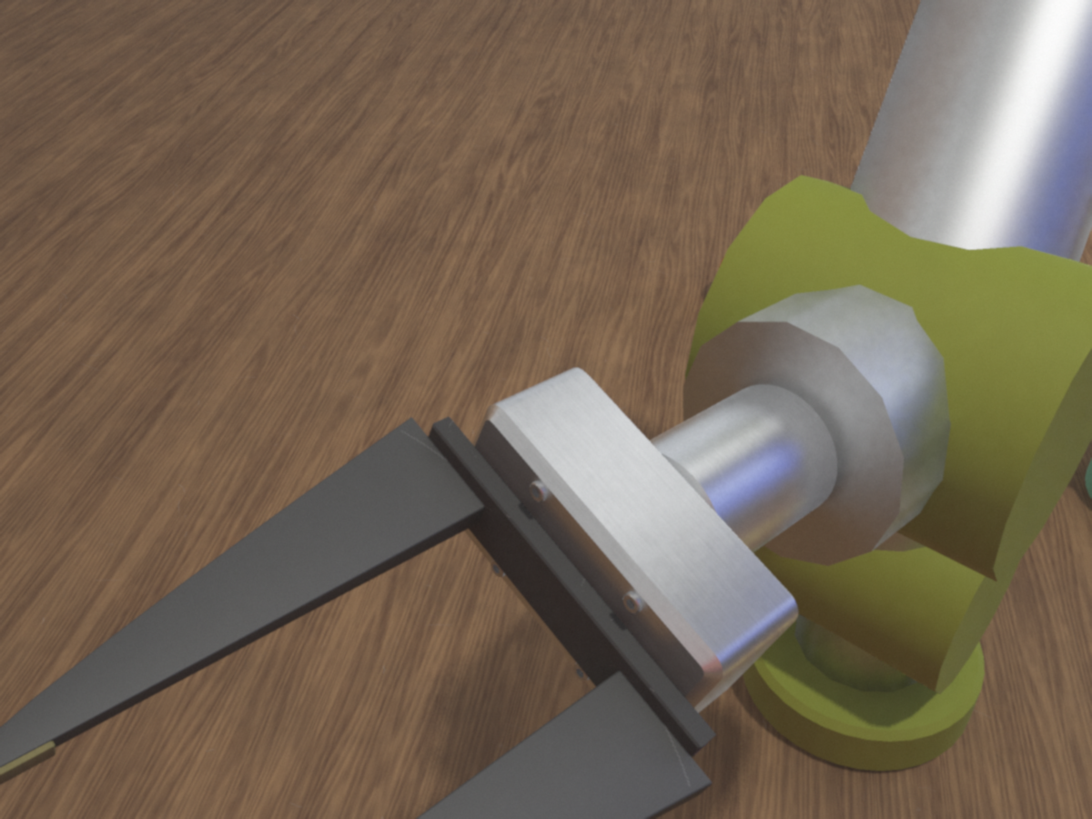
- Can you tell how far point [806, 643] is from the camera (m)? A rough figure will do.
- 0.58 m.
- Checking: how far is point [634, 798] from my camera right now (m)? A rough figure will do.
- 0.22 m.
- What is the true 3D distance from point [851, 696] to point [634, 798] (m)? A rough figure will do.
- 0.38 m.
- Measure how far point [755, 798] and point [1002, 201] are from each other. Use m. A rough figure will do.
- 0.36 m.
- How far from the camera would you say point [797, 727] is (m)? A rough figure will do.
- 0.57 m.
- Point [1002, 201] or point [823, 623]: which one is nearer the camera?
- Point [1002, 201].
